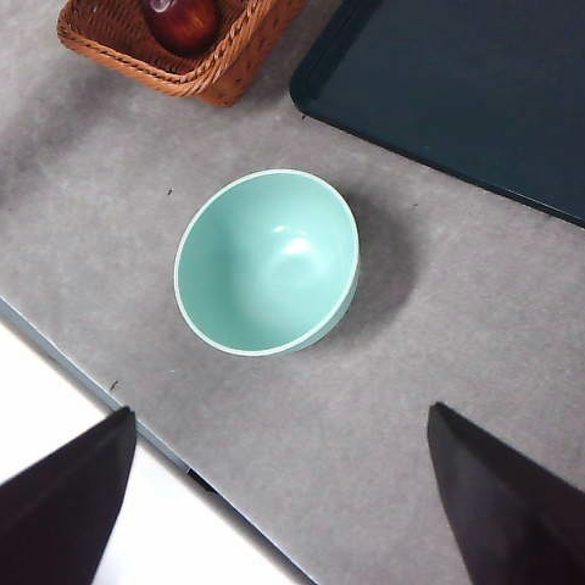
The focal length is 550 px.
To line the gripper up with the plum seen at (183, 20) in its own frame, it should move 7.9cm to the left and 11.5cm up.
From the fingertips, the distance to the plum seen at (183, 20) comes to 41.4cm.
